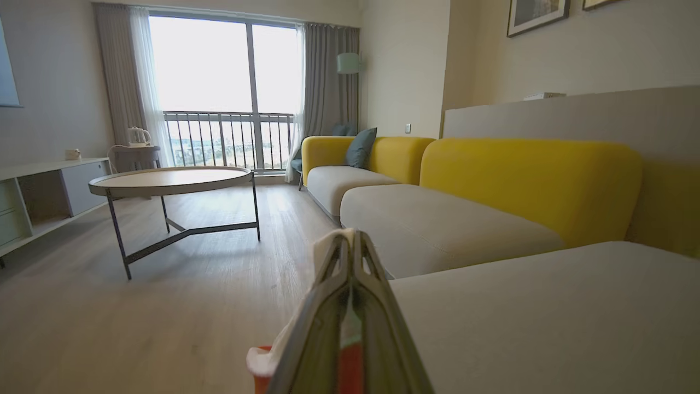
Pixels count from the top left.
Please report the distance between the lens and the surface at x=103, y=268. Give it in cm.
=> The surface at x=103, y=268 sits about 138.8 cm away.
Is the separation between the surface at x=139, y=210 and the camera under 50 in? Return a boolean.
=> False
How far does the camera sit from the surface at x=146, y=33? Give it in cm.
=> That's 283.2 cm.
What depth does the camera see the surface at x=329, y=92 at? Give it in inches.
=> It's 137.3 in away.
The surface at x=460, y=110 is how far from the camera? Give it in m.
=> Roughly 1.856 m.
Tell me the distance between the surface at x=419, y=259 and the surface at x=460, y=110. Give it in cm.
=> I'd say 136.1 cm.
